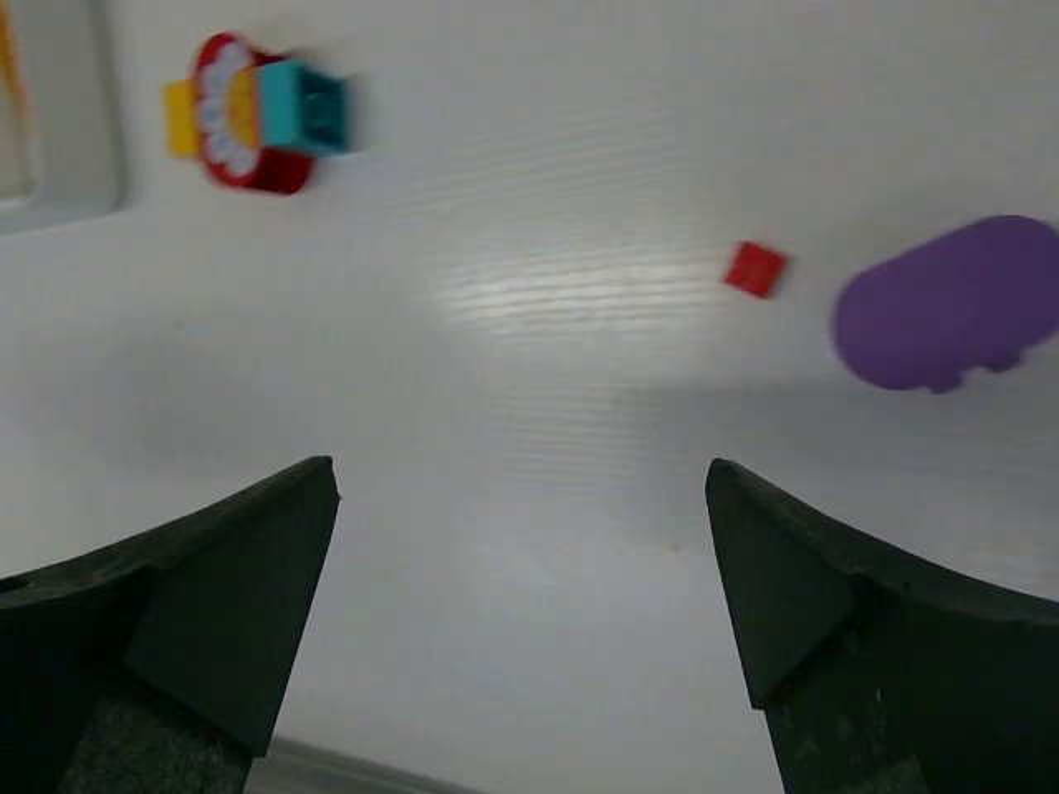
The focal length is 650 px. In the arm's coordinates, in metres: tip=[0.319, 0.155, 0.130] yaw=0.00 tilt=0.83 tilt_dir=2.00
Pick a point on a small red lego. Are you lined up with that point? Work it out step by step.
Small red lego: pixel (755, 268)
Going straight down, the gripper lands at: (653, 405)
Gap right in the image ≈ 0.037 m
Gap up in the image ≈ 0.051 m
Image right, in the arm's axes = (cos(yaw), sin(yaw)) = (cos(0.00), sin(0.00)) = (1.000, 0.000)
Image up, in the arm's axes = (-sin(yaw), cos(yaw)) = (0.000, 1.000)
Move = gap right × image right + gap up × image up = 0.037 × (1.000, 0.000) + 0.051 × (0.000, 1.000) = (0.037, 0.051) m
Goal = tip + move = (0.319, 0.155) + (0.037, 0.051) = (0.356, 0.206) m
Length of the move = √(0.037² + 0.051²) = 0.063 m
Lined up (within 0.02 m)? 0.063 ≥ 0.02, so no
